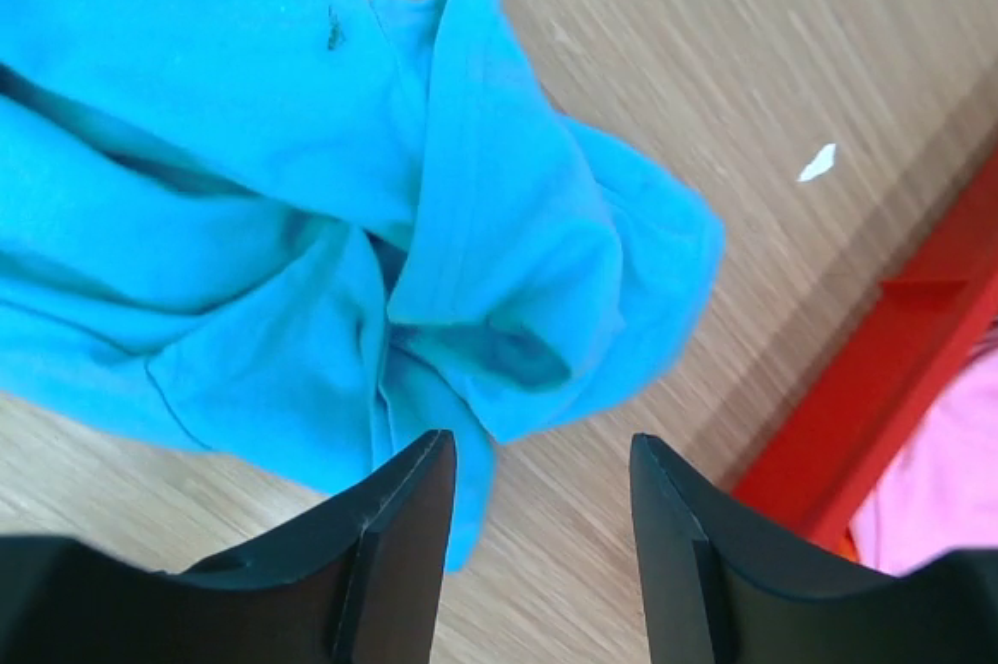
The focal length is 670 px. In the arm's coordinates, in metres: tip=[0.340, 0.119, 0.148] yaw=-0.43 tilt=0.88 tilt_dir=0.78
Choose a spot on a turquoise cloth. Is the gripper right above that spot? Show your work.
Turquoise cloth: pixel (310, 231)
Going straight down, the gripper lands at: (426, 399)
Offset right in the image: about -0.040 m
Offset up in the image: about 0.060 m
Image right, in the arm's axes = (cos(yaw), sin(yaw)) = (cos(-0.43), sin(-0.43)) = (0.909, -0.417)
Image up, in the arm's axes = (-sin(yaw), cos(yaw)) = (0.417, 0.909)
Move = offset right * image right + offset up * image up = -0.040 * (0.909, -0.417) + 0.060 * (0.417, 0.909) = (-0.011, 0.071) m
New position = tip + move = (0.340, 0.119) + (-0.011, 0.071) = (0.329, 0.190) m
Length of the move = sqrt((-0.011)^2 + 0.071^2) = 0.072 m
Lined up (within 0.02 m)? 0.072 >= 0.02, so no
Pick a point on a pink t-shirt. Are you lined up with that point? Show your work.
Pink t-shirt: pixel (995, 471)
Going straight down, the gripper lands at: (426, 399)
Offset right in the image: about 0.301 m
Offset up in the image: about -0.049 m
Image right, in the arm's axes = (cos(yaw), sin(yaw)) = (cos(-0.43), sin(-0.43)) = (0.909, -0.417)
Image up, in the arm's axes = (-sin(yaw), cos(yaw)) = (0.417, 0.909)
Move = offset right * image right + offset up * image up = 0.301 * (0.909, -0.417) + (-0.049) * (0.417, 0.909) = (0.253, -0.170) m
New position = tip + move = (0.340, 0.119) + (0.253, -0.170) = (0.593, -0.051) m
Length of the move = sqrt(0.253^2 + (-0.170)^2) = 0.305 m
Lined up (within 0.02 m)? 0.305 >= 0.02, so no
